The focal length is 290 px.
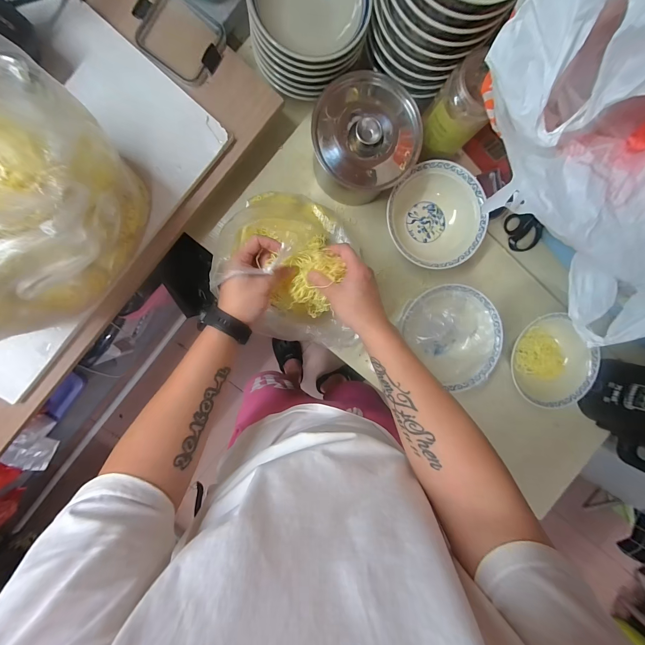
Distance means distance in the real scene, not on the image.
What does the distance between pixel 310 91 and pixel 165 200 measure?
12.62 inches

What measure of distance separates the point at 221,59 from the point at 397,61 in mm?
286

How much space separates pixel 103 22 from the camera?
427 mm

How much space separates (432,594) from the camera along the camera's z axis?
209mm

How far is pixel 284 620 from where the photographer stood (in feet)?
0.64

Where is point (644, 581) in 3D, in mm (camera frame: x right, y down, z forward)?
(1676, 1346, 1501)

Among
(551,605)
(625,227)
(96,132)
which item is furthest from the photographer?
(625,227)

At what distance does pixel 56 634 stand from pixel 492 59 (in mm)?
577

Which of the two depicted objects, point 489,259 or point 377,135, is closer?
point 377,135

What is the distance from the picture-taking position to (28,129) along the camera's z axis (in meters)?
0.28

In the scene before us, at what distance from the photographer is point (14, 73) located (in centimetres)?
27.1

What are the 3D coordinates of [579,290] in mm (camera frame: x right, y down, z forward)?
(384, -47, 431)

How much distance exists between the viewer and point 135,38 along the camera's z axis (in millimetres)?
438

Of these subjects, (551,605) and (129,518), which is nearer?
(551,605)

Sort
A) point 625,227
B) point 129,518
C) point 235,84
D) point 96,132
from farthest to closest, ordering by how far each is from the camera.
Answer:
1. point 235,84
2. point 625,227
3. point 96,132
4. point 129,518

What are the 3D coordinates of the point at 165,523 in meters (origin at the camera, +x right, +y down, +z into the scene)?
(-0.155, 0.198, 0.285)

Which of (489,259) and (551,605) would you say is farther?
(489,259)

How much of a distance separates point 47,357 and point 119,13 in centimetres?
54.1

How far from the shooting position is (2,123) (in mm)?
275

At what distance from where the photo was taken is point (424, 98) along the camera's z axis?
0.51 meters

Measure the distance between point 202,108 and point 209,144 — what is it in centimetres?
5.5

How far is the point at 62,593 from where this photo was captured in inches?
8.03

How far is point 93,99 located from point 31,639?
2.008 ft
